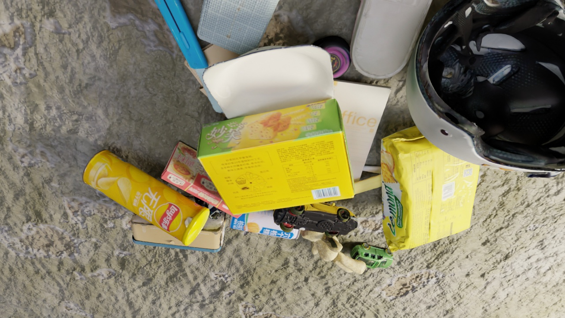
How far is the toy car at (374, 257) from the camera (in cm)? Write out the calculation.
Edge pixels: (351, 251), (392, 261)
Actual size across the view ≈ 8.9 cm
Apparent size = √((392 − 351)² + (261 − 251)²) = 42 px
Focal length ≈ 410 px
Distance from the camera = focal length × actual size / apparent size = 410 × 8.9 / 42 = 86.9 cm
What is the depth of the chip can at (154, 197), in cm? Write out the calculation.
Edge pixels: (90, 160), (201, 230)
Actual size across the view ≈ 22.6 cm
Apparent size = √((201 − 90)² + (230 − 160)²) = 131 px
Distance from the camera = focal length × actual size / apparent size = 410 × 22.6 / 131 = 70.7 cm
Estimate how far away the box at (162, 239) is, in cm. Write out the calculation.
Edge pixels: (131, 230), (225, 230)
Actual size across the view ≈ 17.7 cm
Apparent size = 225 − 131 = 94 px
Distance from the camera = focal length × actual size / apparent size = 410 × 17.7 / 94 = 77.2 cm
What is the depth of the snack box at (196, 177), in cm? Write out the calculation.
Edge pixels: (162, 173), (240, 215)
Actual size across the view ≈ 15.5 cm
Apparent size = √((240 − 162)² + (215 − 173)²) = 89 px
Distance from the camera = focal length × actual size / apparent size = 410 × 15.5 / 89 = 71.4 cm
